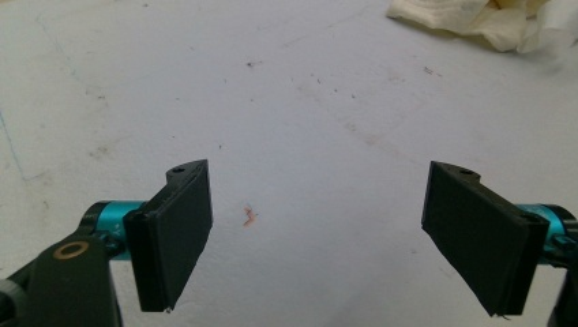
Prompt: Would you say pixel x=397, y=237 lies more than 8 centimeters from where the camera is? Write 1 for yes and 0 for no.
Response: 1

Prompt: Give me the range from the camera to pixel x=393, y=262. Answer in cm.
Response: 14.8 centimeters

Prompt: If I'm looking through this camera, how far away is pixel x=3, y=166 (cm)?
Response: 18.0 centimeters

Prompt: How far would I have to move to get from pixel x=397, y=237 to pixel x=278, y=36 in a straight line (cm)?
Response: 20.7 centimeters

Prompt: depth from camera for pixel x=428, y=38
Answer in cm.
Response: 27.4 centimeters

